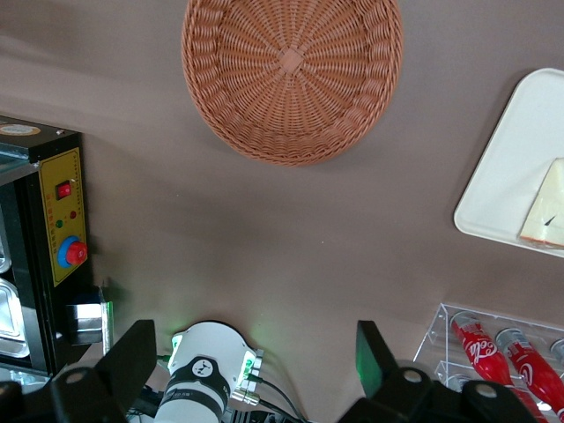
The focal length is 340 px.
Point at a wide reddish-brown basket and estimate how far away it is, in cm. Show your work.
Location: (291, 76)
Edge pixels: (187, 83), (397, 83)
Size in the image = 397 − 187 = 210 px
True size ≈ 28.9 cm
Depth = focal length × true size / size in the image = 340 × 28.9 / 210 = 46.8 cm
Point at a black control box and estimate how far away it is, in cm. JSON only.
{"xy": [53, 238], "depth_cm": 56.1}
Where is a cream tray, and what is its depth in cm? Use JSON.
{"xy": [507, 181], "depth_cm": 54.5}
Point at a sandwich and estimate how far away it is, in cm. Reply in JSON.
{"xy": [546, 217], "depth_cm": 56.2}
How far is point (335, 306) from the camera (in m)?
0.69
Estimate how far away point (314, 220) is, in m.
0.61
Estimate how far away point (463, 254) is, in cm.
61.0
